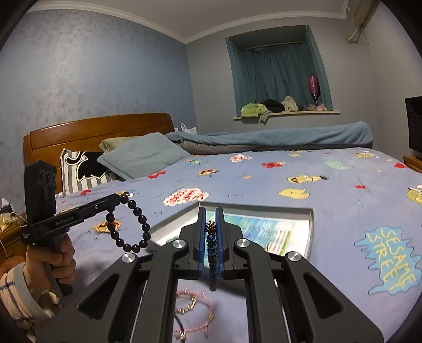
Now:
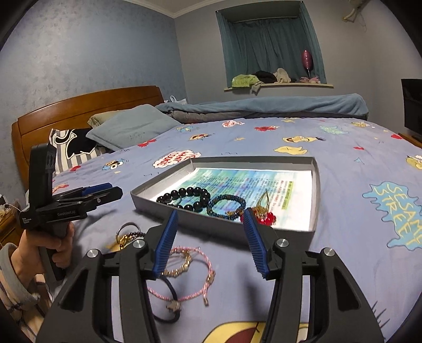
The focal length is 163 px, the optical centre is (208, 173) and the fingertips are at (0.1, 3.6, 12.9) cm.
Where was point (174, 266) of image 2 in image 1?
[182, 305]
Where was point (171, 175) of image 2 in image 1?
[179, 217]
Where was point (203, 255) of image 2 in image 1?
[206, 299]
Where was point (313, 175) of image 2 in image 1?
[310, 224]
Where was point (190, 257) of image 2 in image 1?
[195, 299]
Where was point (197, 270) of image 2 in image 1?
[200, 310]
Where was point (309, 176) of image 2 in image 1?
[307, 226]
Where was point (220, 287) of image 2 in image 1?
[219, 324]
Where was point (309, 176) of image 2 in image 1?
[306, 226]
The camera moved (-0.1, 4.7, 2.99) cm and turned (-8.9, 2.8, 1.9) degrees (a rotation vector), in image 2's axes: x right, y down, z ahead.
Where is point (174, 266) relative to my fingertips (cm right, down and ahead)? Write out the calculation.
In image 1: (182, 305)
Lens distortion: too large to triangulate
Estimated depth ≈ 15.0 cm
Right of the camera ≈ -3.7 cm
Down from the camera ≈ 9.9 cm
From the fingertips = (right, down, depth) − fingertips = (-3.7, 9.9, 15.0) − (0.1, 3.6, 12.9) = (-3.8, 6.3, 2.1) cm
Between the fingers? no
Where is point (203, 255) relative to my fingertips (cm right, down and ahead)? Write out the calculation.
In image 1: (206, 299)
Lens distortion: too large to triangulate
Estimated depth ≈ 14.6 cm
Right of the camera ≈ -0.5 cm
Down from the camera ≈ 8.1 cm
From the fingertips = (right, down, depth) − fingertips = (-0.5, 8.1, 14.6) − (0.1, 3.6, 12.9) = (-0.6, 4.5, 1.7) cm
Between the fingers? no
